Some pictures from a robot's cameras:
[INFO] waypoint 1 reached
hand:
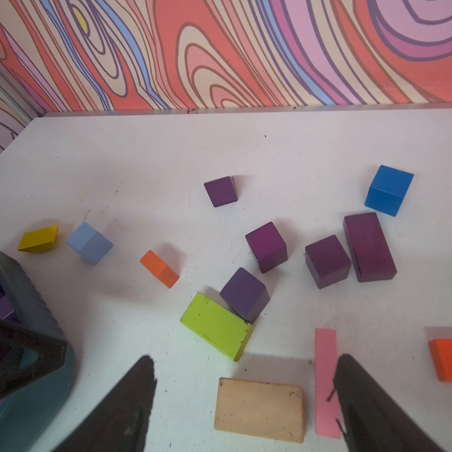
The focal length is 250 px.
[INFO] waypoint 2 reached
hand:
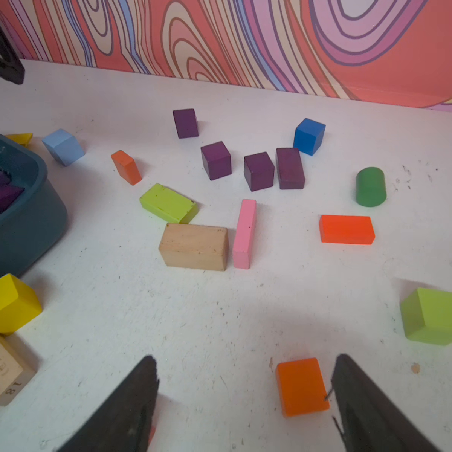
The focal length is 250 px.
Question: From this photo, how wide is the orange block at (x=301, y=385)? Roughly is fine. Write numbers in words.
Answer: three centimetres

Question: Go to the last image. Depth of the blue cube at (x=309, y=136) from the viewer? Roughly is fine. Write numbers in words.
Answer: thirty-three centimetres

